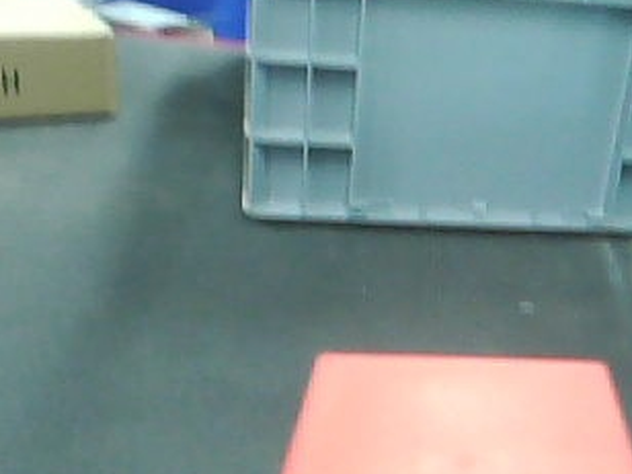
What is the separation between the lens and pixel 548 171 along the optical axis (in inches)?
32.87

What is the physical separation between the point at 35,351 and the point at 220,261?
0.173m

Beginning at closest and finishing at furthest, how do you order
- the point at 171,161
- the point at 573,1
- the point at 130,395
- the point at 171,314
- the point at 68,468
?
the point at 68,468 → the point at 130,395 → the point at 171,314 → the point at 573,1 → the point at 171,161

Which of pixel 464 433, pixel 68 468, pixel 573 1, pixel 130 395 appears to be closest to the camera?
pixel 464 433

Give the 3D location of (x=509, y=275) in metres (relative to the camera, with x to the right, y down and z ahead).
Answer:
(0.150, 0.030, 0.776)

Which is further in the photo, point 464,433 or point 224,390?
point 224,390

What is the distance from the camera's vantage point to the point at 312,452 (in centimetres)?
9.3

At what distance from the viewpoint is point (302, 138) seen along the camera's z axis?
81.4 cm

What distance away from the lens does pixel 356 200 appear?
0.840 meters

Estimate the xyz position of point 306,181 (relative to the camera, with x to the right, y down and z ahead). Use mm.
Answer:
(-7, -45, 831)

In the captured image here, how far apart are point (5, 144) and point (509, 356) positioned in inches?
21.51

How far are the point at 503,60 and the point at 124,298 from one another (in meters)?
0.343

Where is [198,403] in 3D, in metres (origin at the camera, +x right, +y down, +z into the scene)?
(-0.067, 0.096, 0.598)

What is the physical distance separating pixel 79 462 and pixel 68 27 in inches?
24.05

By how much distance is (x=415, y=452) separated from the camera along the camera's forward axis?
0.299 ft

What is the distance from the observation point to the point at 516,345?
2.221 ft

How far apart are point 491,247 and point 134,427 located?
1.181 feet

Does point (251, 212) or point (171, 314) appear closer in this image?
point (171, 314)

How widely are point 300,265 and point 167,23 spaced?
90.8 centimetres

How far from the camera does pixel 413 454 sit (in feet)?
0.298

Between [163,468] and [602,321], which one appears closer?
[163,468]

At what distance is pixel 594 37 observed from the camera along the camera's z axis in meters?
0.791

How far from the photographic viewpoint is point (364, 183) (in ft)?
2.744
